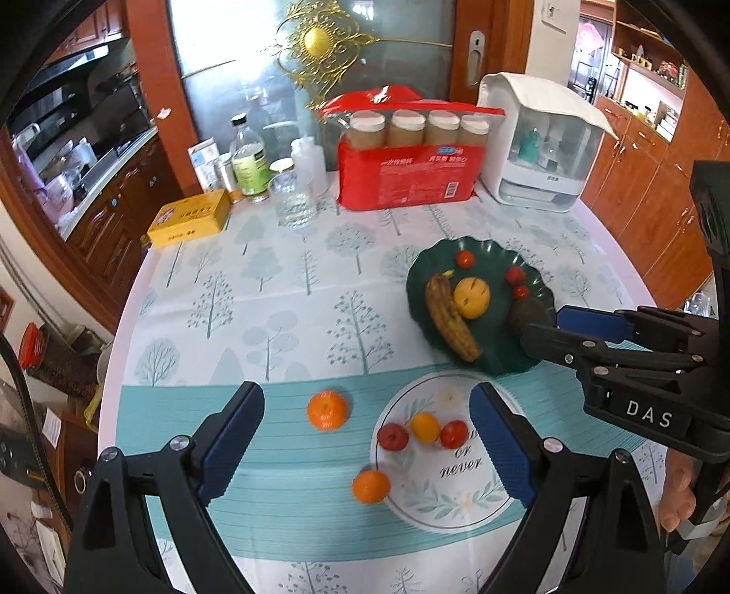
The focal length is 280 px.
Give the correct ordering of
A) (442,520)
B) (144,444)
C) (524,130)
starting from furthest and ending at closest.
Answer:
(524,130), (144,444), (442,520)

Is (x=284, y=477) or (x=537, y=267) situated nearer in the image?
(x=284, y=477)

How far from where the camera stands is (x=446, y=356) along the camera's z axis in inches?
13.87

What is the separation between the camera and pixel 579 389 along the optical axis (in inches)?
12.26

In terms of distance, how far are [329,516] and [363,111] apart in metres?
0.54

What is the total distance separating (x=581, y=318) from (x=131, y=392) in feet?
1.81

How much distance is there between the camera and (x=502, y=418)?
8.4cm

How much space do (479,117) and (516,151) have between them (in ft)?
0.35

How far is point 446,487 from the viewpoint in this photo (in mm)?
261

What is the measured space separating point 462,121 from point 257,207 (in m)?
0.44

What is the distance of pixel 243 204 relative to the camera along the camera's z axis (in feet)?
1.82

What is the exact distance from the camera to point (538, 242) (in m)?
0.47

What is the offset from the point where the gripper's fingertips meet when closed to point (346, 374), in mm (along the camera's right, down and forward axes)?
(-21, 46, 211)

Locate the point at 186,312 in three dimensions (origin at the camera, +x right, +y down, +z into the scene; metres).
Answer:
(-0.289, 0.005, 0.395)

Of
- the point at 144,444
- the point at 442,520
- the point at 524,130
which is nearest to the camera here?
the point at 442,520

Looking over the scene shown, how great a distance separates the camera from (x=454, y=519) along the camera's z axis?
238 millimetres

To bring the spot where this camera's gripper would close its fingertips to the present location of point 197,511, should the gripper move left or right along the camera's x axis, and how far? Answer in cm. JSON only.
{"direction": "left", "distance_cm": 4.0}

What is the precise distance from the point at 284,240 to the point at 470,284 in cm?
32.4

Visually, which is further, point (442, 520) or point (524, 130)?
point (524, 130)

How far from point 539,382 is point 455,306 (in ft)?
0.54

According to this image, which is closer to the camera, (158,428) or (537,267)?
(158,428)

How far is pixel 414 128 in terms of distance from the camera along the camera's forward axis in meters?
0.38

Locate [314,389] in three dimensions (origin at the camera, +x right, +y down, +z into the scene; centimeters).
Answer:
(-6.0, 9.7, 33.2)

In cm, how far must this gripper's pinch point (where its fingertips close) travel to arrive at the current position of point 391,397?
21.0

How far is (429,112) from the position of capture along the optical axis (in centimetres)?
37.2

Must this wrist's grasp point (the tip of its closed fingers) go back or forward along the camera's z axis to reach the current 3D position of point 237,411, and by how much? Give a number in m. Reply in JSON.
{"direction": "back", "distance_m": 0.041}

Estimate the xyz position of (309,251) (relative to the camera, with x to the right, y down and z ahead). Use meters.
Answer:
(-0.090, -0.097, 0.460)
